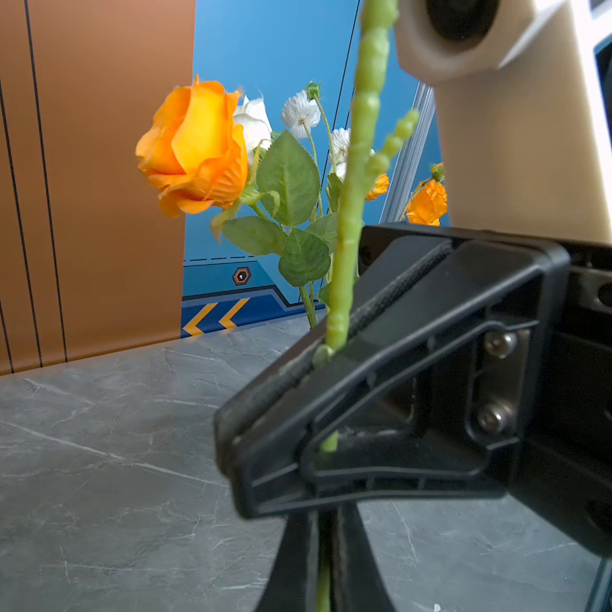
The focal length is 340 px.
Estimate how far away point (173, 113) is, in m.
0.189
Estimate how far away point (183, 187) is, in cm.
18.2
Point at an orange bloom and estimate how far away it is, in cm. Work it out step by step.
Pixel: (192, 154)
Edges: (135, 152), (244, 141)
Span in the image = sqrt((244 - 135)**2 + (152 - 141)**2) = 110 px
True span ~ 5.9 cm
Distance = focal length * true span / span in the image = 340 * 5.9 / 110 = 18.2 cm
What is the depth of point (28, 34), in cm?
42.5
